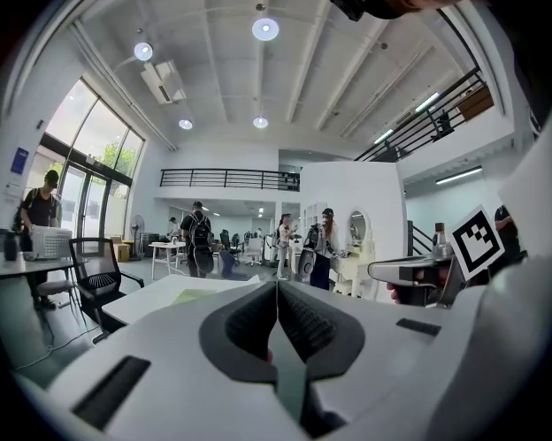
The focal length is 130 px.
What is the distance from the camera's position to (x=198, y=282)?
100.4 centimetres

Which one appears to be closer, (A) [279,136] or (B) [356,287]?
(B) [356,287]

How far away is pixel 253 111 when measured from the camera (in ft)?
17.460

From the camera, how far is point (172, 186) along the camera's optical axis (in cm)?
531.3

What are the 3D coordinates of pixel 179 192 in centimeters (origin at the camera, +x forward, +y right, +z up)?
(534.2, -447.4, 128.1)

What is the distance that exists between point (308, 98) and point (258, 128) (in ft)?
9.383

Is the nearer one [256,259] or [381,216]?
[381,216]

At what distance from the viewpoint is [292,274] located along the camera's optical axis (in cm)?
406.2

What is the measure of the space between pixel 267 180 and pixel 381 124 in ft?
22.755

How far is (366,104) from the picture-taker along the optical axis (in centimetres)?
432.5

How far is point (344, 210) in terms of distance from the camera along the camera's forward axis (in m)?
2.798

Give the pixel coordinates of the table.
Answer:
[157,299]

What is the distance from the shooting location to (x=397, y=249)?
1530 millimetres

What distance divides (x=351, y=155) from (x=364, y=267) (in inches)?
284.51

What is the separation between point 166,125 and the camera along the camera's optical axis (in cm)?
448.7

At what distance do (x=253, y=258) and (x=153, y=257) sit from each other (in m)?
3.367

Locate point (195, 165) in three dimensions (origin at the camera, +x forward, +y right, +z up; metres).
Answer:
(5.626, -3.917, 2.632)

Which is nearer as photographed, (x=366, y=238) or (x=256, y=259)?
(x=366, y=238)
